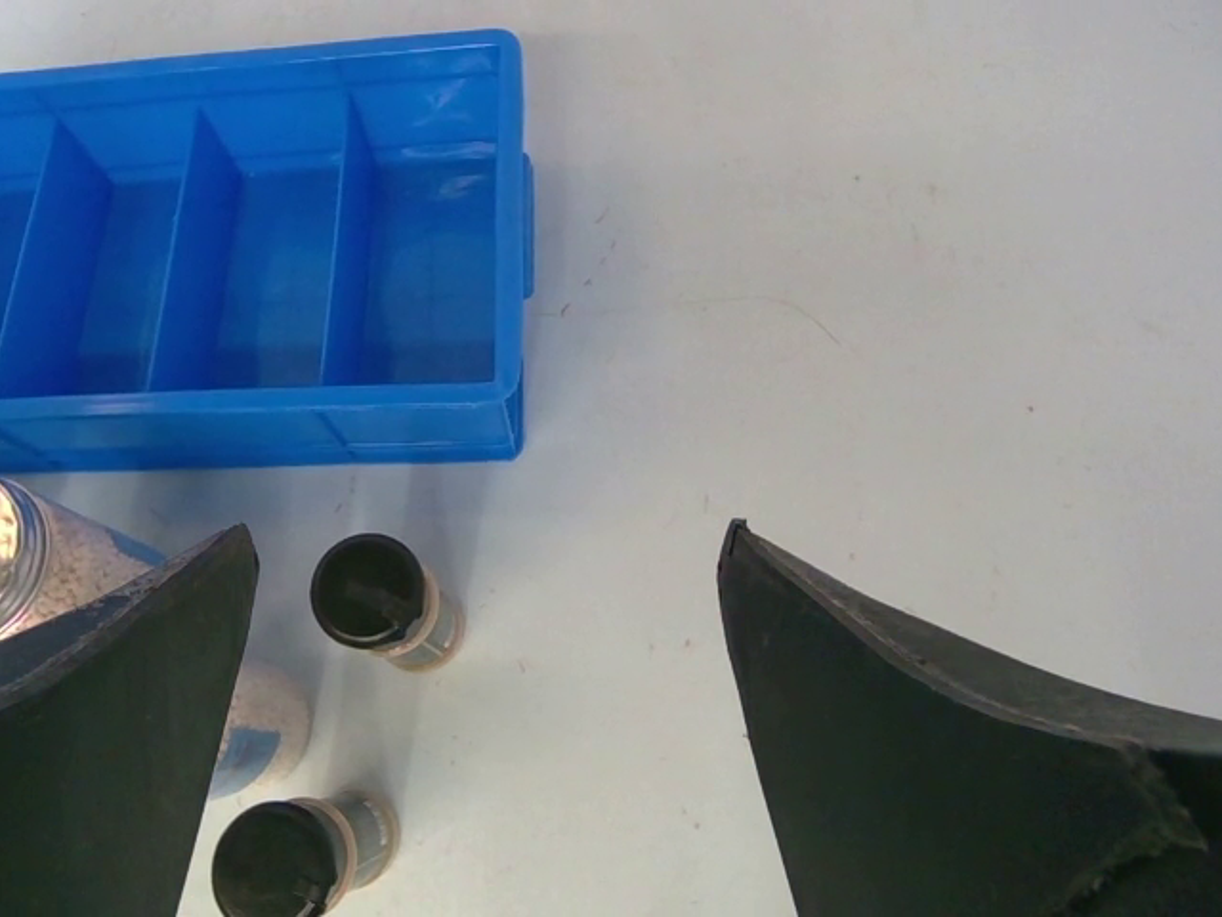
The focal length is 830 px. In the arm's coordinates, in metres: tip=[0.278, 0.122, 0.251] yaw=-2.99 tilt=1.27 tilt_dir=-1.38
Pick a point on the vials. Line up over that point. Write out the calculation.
Vials: at (379, 597)
Going straight down, the gripper lands at: (561, 687)
Offset right in the picture ≈ -0.057 m
Offset up in the picture ≈ 0.021 m
Picture right, in the arm's axes = (cos(yaw), sin(yaw)) = (cos(-2.99), sin(-2.99)) = (-0.989, -0.151)
Picture up, in the arm's axes = (-sin(yaw), cos(yaw)) = (0.151, -0.989)
Move = offset right * picture right + offset up * picture up = -0.057 * (-0.989, -0.151) + 0.021 * (0.151, -0.989) = (0.060, -0.012) m
Goal = tip + move = (0.278, 0.122) + (0.060, -0.012) = (0.338, 0.110) m
Distance to move = sqrt(0.060^2 + (-0.012)^2) = 0.061 m
Lined up before moving (within 0.02 m)? 0.061 >= 0.02, so no
